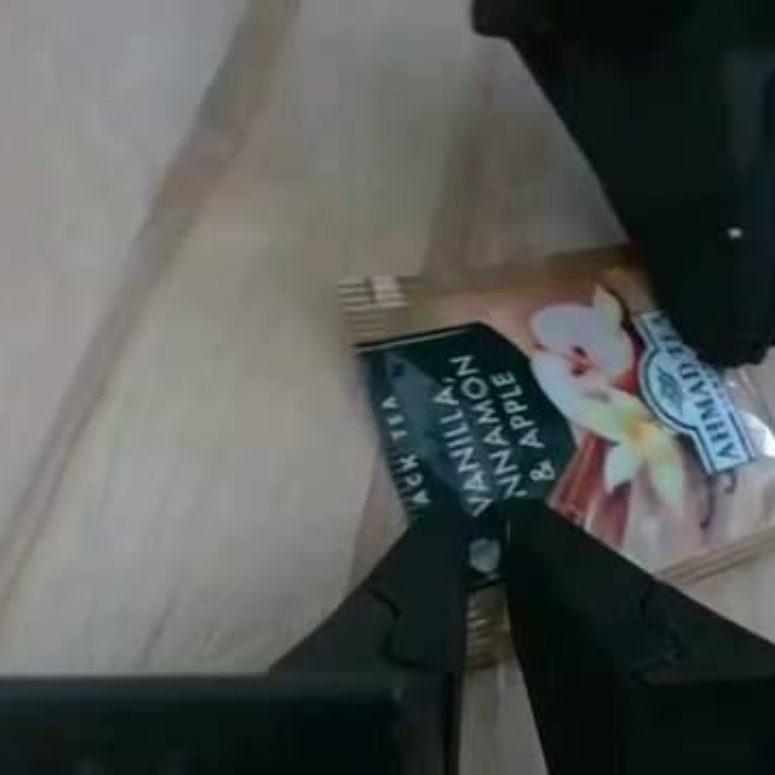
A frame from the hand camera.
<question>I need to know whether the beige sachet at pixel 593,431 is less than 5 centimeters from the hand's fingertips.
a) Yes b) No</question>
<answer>a</answer>
